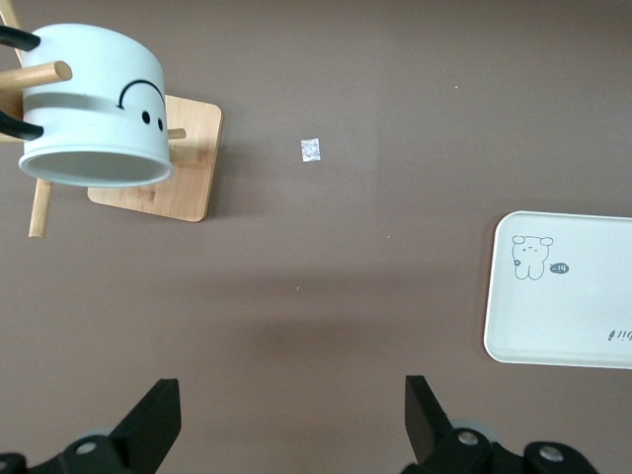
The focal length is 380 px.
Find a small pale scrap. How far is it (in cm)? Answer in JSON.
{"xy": [310, 147], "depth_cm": 52.3}
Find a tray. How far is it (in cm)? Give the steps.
Pixel: (560, 283)
Opposite edges: (557, 365), (564, 215)
Size in the image = √((564 - 557)² + (365 - 215)²) = 150 px
Actual size ≈ 21.9 cm
Distance from the camera = focal length × actual size / size in the image = 380 × 21.9 / 150 = 55.5 cm
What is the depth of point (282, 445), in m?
0.565
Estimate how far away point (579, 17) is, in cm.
51.2
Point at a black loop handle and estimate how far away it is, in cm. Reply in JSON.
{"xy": [16, 39], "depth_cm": 21.8}
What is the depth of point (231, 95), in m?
0.515
